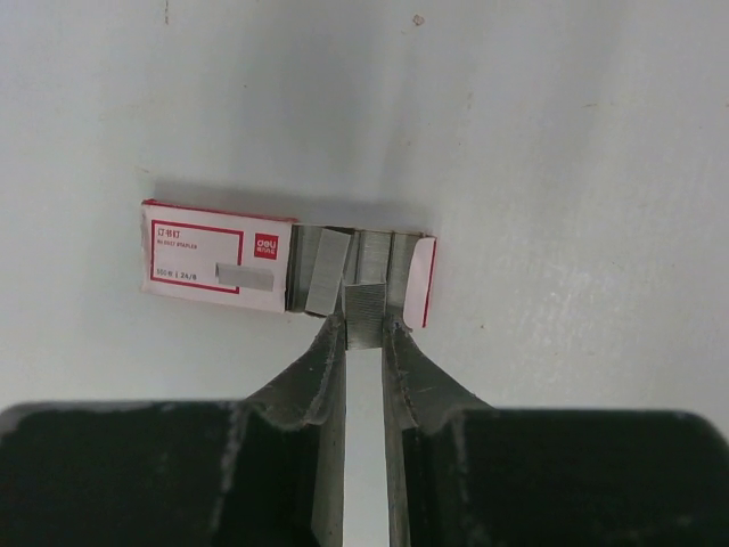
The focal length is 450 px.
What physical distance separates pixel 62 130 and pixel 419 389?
0.204m

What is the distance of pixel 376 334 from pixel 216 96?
12.2cm

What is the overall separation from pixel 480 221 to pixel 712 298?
9.4 centimetres

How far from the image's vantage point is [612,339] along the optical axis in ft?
0.584

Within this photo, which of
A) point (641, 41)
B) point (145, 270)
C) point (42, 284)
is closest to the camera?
point (641, 41)

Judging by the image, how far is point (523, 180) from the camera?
0.173m

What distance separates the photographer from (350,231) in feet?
0.591

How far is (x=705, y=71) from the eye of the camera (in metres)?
0.159

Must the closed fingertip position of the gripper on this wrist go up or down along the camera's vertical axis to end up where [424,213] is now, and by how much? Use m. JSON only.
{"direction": "up", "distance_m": 0.042}

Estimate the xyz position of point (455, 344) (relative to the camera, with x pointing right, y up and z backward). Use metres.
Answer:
(0.036, -0.028, -0.187)

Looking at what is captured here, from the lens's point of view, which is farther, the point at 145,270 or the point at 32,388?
the point at 32,388

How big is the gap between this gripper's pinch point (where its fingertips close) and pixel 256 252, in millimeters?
60

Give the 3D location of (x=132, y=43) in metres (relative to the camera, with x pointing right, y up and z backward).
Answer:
(-0.100, 0.098, -0.186)

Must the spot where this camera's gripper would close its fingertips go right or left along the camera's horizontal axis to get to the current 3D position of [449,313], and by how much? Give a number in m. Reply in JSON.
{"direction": "right", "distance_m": 0.034}

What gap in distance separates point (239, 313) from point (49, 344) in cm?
10.3

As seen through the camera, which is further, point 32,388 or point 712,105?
point 32,388

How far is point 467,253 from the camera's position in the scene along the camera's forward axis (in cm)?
18.0

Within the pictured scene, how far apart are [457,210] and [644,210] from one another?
0.071 meters

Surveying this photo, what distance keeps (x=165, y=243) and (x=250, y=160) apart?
0.163ft

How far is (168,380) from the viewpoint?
0.688 feet

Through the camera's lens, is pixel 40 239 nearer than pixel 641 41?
No

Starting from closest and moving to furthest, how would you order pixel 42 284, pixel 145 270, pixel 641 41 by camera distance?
1. pixel 641 41
2. pixel 145 270
3. pixel 42 284

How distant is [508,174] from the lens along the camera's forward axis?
173 millimetres

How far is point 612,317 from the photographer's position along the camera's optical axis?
0.177 metres

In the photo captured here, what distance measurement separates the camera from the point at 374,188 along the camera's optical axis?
7.14 inches

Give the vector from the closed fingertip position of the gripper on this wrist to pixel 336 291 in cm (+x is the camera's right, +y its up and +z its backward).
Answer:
(-1.2, 1.1, -3.2)

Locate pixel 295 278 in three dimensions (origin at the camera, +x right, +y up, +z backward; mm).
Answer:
(-30, -1, -183)
